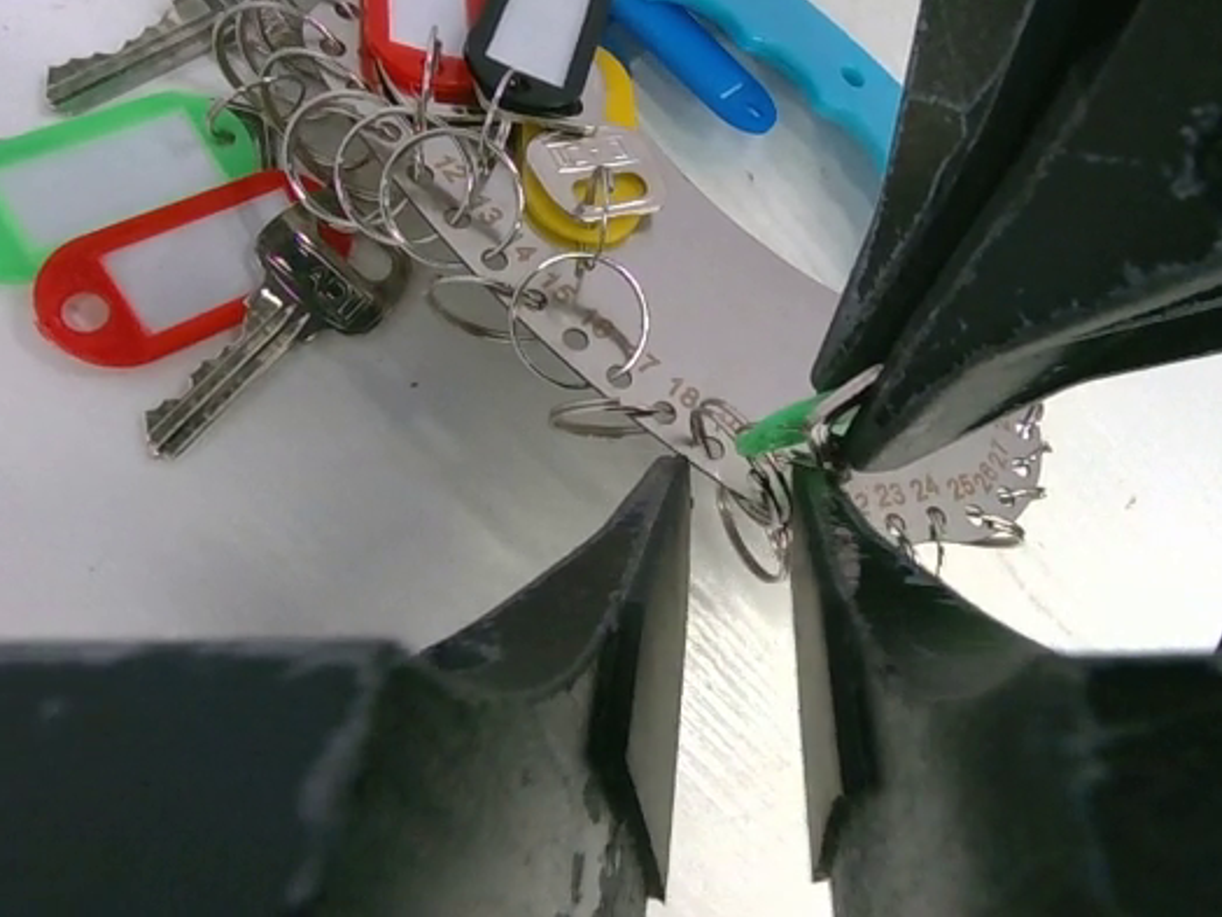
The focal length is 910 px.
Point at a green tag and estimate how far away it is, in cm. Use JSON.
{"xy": [71, 178], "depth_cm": 14.8}
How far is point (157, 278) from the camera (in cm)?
15.0
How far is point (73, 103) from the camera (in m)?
0.152
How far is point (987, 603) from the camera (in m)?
0.209
